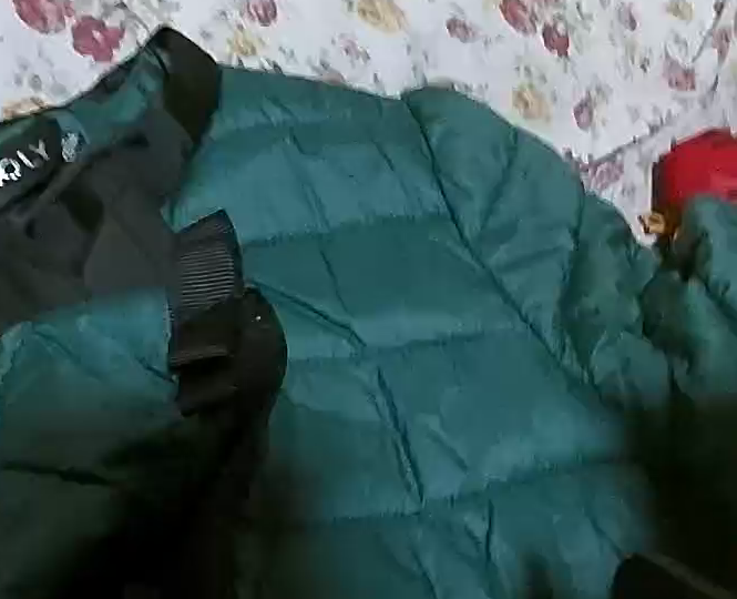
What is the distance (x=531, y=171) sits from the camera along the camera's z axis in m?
0.28

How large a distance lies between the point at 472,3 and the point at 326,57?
4.19 inches

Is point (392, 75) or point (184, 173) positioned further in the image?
point (392, 75)

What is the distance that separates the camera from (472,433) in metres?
0.21

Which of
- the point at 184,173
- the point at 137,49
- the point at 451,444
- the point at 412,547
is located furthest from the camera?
the point at 137,49

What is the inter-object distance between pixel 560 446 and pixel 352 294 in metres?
0.09

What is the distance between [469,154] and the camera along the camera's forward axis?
27.8 centimetres

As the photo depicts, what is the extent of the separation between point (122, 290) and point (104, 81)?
0.11m

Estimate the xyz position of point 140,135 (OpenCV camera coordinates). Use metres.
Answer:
(-0.079, -0.062, 0.234)

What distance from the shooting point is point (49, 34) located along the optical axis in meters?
0.26

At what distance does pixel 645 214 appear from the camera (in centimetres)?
42.9

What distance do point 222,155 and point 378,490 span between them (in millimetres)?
135

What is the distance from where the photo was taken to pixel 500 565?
0.18 meters

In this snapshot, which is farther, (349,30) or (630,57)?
(630,57)

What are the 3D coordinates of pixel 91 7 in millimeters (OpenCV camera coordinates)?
(-112, -136, 268)

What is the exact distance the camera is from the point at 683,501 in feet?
0.70

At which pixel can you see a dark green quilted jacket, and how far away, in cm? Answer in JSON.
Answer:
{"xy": [421, 384], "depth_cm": 22.1}

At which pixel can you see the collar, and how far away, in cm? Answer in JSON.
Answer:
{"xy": [0, 195], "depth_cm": 20.5}

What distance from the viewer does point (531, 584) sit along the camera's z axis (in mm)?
183
